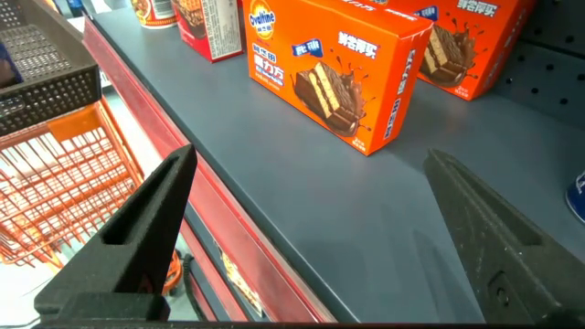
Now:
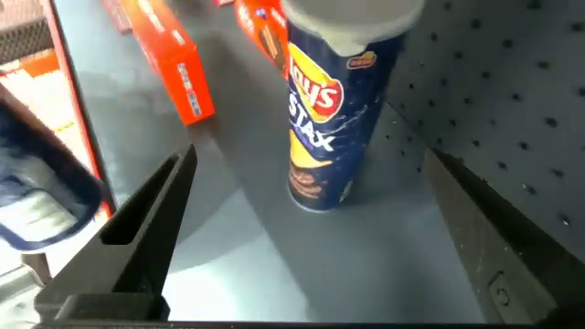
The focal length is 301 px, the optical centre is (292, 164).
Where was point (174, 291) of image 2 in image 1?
out of view
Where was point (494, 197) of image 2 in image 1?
on the gripper
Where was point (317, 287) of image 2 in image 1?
out of view
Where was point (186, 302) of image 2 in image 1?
out of view
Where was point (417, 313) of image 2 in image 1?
out of view
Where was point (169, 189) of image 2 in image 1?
on the gripper
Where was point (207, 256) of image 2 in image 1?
hidden
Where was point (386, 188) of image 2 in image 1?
out of view
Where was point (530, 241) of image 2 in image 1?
on the gripper
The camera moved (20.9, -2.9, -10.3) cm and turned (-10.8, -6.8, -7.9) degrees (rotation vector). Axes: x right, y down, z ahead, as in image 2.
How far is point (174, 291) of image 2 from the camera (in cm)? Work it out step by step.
Match in image 1: out of view, so can't triangulate
Depth ≈ 25.3 cm
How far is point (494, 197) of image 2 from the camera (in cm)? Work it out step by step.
Match in image 1: it moves with the camera, so can't triangulate
Depth ≈ 9.2 cm
